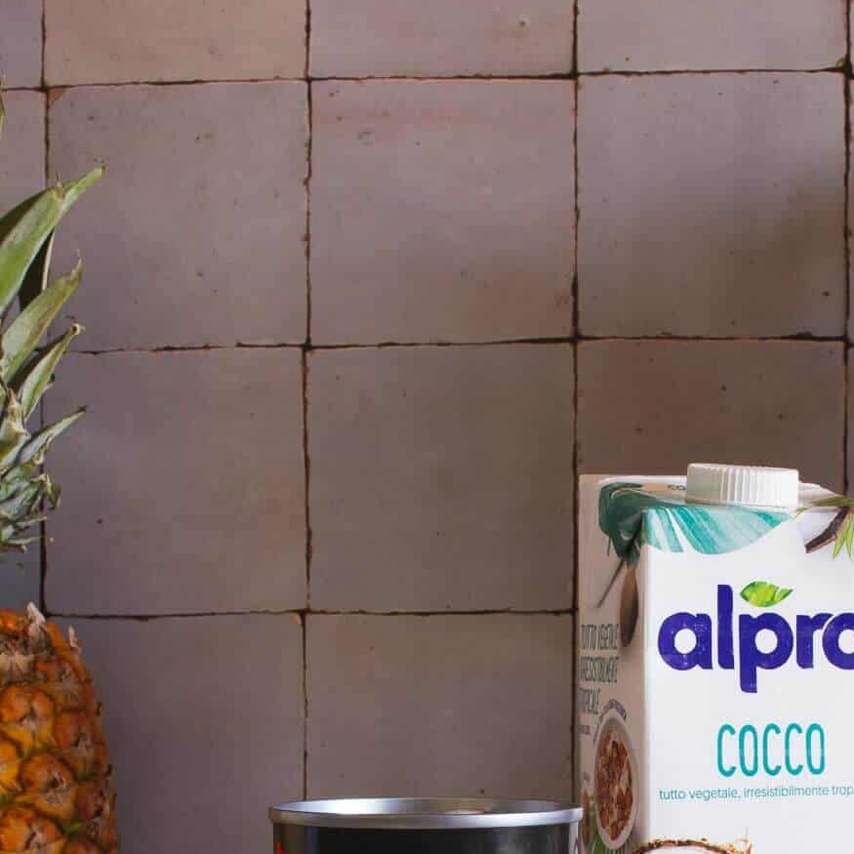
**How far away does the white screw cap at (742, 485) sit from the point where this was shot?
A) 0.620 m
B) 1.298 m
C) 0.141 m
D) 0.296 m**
A)

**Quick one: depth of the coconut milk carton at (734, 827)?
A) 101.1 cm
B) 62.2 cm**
B)

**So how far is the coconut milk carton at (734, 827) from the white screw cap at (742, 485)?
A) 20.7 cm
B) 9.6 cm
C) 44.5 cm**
B)

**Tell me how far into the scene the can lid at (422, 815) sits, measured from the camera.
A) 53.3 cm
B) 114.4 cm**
A)

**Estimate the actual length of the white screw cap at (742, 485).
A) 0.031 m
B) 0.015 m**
A)

